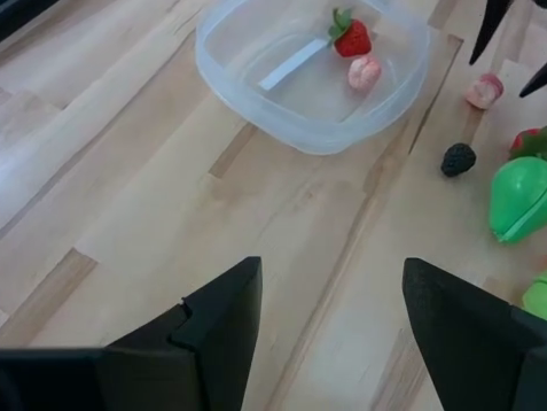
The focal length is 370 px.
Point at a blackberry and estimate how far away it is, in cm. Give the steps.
Pixel: (459, 162)
Edge pixels: (444, 160), (475, 160)
Apparent size = 475 − 444 = 31 px
Physical size ≈ 2.3 cm
Distance from the camera = focal length × physical size / apparent size = 370 × 2.3 / 31 = 27.5 cm
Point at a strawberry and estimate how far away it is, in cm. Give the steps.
Pixel: (349, 32)
Edge pixels: (329, 32), (367, 32)
Apparent size = 367 − 329 = 38 px
Physical size ≈ 3.4 cm
Distance from the camera = focal length × physical size / apparent size = 370 × 3.4 / 38 = 33.1 cm
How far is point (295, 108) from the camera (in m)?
0.312
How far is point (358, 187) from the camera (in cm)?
28.8
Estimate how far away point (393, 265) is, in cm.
26.2
